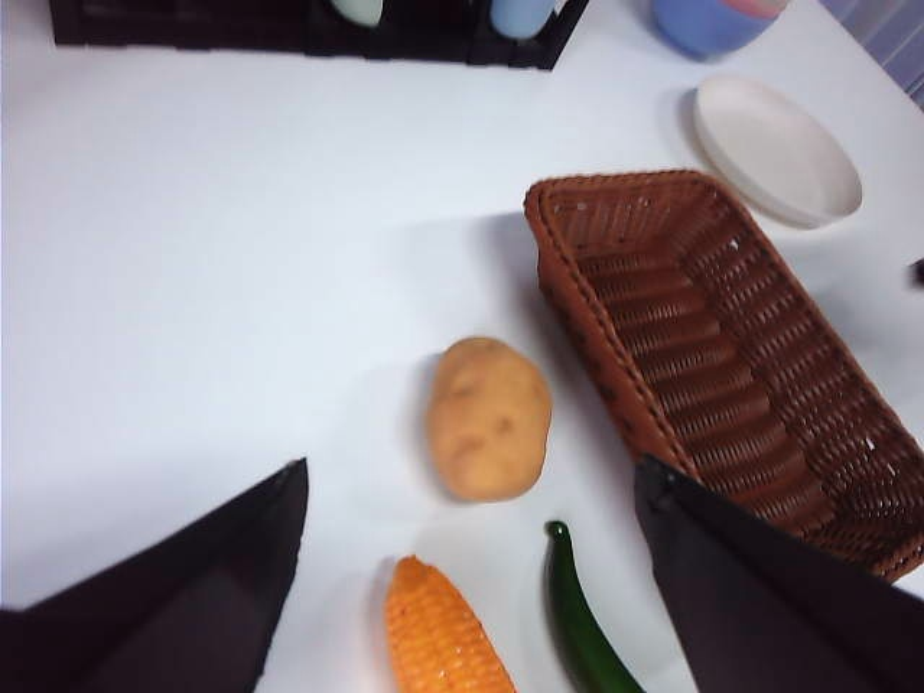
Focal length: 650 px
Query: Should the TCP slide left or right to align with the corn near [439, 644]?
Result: left
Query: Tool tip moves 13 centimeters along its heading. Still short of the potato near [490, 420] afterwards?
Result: yes
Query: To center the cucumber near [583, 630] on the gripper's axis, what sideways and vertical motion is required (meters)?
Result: 0.053 meters right and 0.166 meters down
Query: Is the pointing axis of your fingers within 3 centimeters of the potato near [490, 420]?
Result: no
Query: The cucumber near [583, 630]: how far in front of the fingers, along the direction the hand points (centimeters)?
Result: 13.4 centimeters
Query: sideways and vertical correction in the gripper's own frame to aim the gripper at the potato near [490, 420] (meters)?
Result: 0.008 meters right and 0.072 meters down
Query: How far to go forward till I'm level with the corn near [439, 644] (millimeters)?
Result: 95 millimeters
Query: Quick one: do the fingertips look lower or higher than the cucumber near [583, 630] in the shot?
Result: higher
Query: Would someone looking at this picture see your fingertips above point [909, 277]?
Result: no
